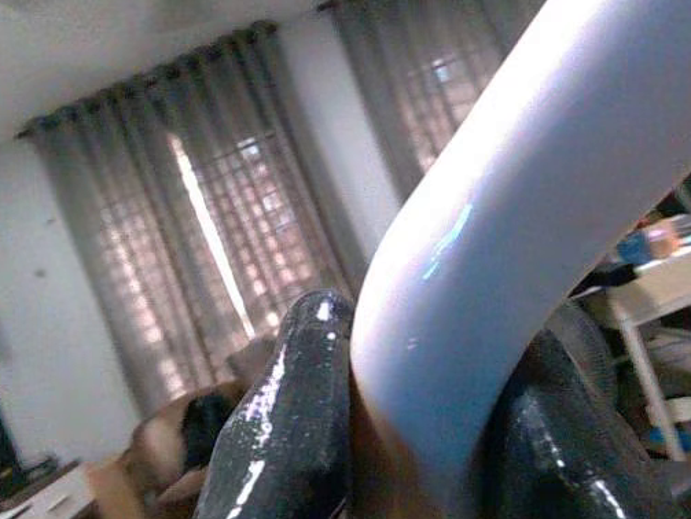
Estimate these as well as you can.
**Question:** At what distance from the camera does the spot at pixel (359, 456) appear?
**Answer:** ~71 mm.

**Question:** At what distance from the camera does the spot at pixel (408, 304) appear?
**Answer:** ~68 mm.

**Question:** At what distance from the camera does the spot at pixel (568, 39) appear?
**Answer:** ~62 mm.

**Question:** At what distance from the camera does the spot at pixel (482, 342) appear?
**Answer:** ~64 mm.

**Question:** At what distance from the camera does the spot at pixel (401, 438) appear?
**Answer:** ~68 mm.

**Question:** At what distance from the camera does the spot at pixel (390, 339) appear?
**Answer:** ~69 mm.

